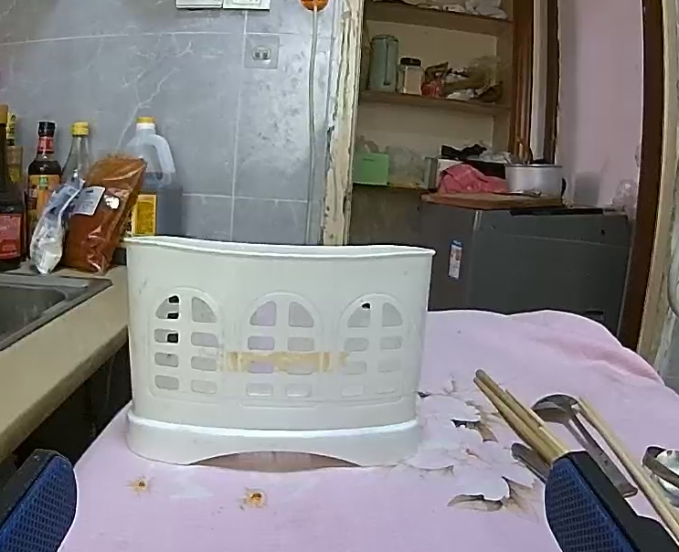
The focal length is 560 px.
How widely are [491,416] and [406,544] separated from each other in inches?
7.60

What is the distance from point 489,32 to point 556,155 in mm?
648

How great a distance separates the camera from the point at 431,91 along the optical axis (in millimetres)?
2225

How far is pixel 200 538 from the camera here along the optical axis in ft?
0.792

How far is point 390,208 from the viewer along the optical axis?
231.2cm

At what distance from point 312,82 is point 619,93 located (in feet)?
3.590

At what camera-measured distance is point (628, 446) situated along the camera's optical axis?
36.1cm

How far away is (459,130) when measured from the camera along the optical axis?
2294mm

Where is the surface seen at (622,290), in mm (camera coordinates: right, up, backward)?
(808, -35, -1456)

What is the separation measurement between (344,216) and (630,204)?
920 millimetres

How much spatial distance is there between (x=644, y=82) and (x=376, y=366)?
1.138 meters

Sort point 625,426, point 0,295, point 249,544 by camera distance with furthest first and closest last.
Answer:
point 0,295
point 625,426
point 249,544

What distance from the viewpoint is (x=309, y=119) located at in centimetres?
96.0

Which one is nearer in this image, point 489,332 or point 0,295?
point 489,332

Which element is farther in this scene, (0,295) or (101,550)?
(0,295)

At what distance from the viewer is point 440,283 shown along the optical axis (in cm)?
158.0

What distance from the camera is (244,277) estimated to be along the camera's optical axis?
0.298m

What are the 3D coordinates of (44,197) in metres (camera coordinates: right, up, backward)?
(-0.512, 0.140, -0.876)

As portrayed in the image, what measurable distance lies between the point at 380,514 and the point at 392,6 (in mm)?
2234

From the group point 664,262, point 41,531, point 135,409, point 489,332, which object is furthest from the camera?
point 664,262

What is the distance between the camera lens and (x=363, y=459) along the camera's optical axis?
1.068 feet

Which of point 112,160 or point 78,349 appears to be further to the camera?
point 112,160

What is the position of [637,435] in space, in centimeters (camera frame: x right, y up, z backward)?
(23.3, -12.1, -38.0)
